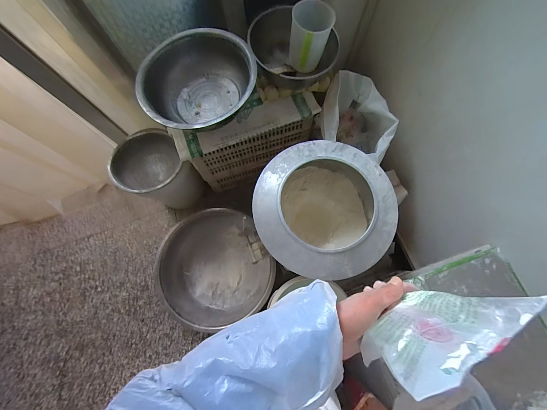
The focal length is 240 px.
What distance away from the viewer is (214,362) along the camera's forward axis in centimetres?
25.0

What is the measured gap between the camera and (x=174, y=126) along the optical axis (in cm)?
63.0

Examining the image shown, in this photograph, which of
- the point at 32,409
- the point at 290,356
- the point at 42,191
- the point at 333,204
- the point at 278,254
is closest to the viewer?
the point at 290,356

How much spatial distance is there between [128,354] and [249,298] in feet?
2.09

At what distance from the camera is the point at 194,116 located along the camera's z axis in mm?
760

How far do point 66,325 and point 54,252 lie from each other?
37.9 centimetres

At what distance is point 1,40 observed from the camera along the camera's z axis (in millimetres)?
623

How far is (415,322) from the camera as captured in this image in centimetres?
23.7

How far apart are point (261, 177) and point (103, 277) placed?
3.812ft

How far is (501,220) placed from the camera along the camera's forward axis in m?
0.71

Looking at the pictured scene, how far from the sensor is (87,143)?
4.030 ft

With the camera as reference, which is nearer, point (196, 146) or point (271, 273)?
point (196, 146)

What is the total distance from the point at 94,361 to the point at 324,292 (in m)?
1.40

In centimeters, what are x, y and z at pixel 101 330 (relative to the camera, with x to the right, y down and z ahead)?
(-84.4, 61.7, 117.5)

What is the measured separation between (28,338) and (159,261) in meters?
0.75

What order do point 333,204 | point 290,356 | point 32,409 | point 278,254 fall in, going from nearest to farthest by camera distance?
point 290,356 < point 278,254 < point 333,204 < point 32,409

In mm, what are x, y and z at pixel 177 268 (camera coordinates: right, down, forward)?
(-474, 313, 1179)

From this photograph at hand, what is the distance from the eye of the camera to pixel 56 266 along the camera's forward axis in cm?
126.4

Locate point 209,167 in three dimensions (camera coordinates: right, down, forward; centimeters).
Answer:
(-26.0, -15.5, 97.6)

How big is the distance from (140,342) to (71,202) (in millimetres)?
852

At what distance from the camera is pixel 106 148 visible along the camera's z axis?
4.242 feet

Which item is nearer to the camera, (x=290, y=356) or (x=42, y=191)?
(x=290, y=356)

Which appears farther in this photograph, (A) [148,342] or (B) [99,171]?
(B) [99,171]
